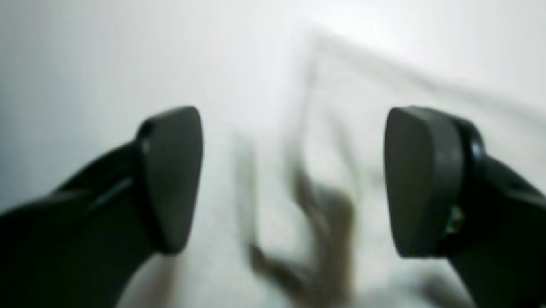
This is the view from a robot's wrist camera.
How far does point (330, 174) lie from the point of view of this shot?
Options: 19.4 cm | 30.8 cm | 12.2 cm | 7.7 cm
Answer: 19.4 cm
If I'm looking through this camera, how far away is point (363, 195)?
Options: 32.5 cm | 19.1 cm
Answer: 19.1 cm
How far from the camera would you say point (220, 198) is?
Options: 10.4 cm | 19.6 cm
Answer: 19.6 cm
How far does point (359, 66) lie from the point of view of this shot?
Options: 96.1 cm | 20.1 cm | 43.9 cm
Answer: 20.1 cm
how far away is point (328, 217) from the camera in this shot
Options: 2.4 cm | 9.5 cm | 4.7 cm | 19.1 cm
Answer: 19.1 cm
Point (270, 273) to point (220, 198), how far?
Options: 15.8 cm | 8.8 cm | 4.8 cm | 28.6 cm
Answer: 4.8 cm
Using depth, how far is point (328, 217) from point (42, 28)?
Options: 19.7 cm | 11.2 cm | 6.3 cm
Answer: 19.7 cm
